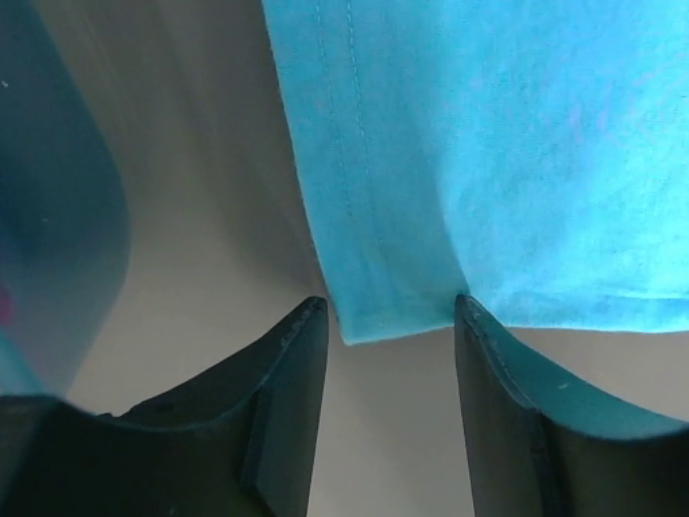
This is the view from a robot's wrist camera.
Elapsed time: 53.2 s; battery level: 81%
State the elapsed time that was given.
53.2 s

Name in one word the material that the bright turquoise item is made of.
Fabric

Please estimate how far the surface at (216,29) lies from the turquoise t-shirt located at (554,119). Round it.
8 cm.

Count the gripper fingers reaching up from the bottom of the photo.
There are two gripper fingers.

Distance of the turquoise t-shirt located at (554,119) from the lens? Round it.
11 cm.

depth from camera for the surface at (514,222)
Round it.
13 cm.

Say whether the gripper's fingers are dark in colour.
Yes, the gripper's fingers are dark.

